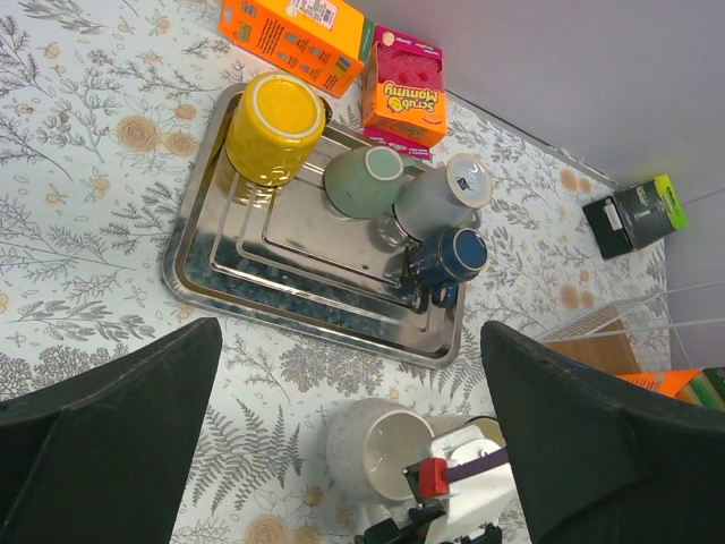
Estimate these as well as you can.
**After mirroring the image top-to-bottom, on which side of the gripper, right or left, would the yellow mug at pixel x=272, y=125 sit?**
left

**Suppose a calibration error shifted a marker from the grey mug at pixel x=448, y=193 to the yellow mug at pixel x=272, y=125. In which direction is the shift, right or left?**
left

